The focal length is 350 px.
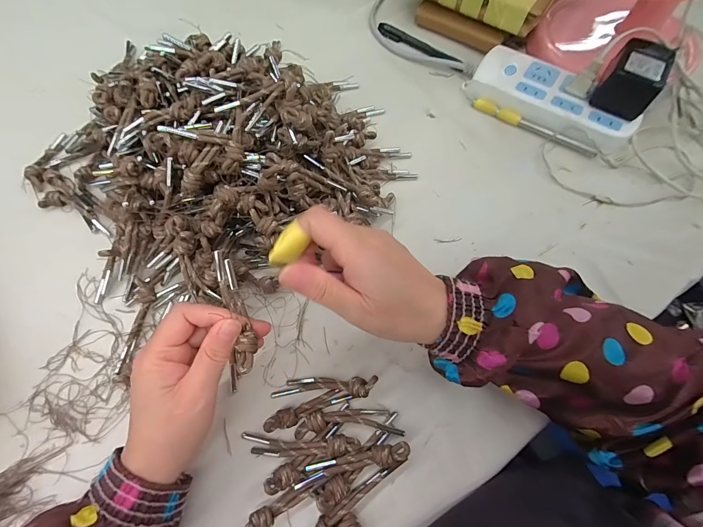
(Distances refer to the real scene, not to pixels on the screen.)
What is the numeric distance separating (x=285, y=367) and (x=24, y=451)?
0.726 ft

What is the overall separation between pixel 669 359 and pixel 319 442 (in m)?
0.247

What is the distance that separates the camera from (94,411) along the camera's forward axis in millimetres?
286

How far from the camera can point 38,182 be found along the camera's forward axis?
14.56 inches

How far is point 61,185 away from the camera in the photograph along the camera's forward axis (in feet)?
1.210

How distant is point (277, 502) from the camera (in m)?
0.257

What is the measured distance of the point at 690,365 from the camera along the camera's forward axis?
9.38 inches

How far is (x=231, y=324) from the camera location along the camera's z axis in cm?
22.6

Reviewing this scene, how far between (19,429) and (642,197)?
637 millimetres

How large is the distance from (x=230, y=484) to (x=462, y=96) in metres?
0.484

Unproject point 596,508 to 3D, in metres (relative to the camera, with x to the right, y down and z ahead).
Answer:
(0.156, 0.157, 0.228)

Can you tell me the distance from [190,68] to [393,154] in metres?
0.225

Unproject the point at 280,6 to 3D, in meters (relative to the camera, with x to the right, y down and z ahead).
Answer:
(-0.099, -0.353, 0.488)

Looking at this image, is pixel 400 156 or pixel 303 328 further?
pixel 400 156

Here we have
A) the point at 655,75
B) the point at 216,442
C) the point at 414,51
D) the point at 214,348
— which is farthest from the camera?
the point at 414,51

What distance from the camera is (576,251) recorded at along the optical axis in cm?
36.0

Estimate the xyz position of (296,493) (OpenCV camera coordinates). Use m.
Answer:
(-0.042, 0.175, 0.261)

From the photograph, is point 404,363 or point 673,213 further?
point 673,213

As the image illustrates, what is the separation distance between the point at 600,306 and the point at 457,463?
16.0 cm

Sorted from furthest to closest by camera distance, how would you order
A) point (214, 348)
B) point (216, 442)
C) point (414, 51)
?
point (414, 51), point (216, 442), point (214, 348)

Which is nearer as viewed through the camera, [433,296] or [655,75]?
[433,296]

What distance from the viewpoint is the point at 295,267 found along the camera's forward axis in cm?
20.3

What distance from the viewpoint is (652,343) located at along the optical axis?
0.246 m
